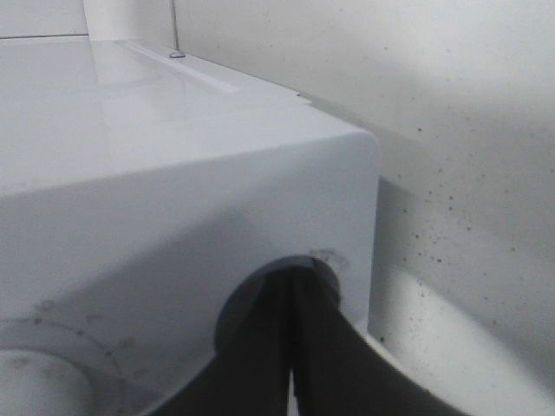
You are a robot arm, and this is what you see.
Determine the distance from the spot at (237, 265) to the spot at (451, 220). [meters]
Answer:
0.056 meters
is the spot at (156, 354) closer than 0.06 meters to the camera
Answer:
no
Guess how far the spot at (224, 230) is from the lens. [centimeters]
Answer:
9.3 centimeters
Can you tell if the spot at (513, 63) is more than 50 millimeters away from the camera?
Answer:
yes
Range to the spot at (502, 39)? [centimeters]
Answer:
9.0 centimeters
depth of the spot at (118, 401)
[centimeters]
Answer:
9.3 centimeters
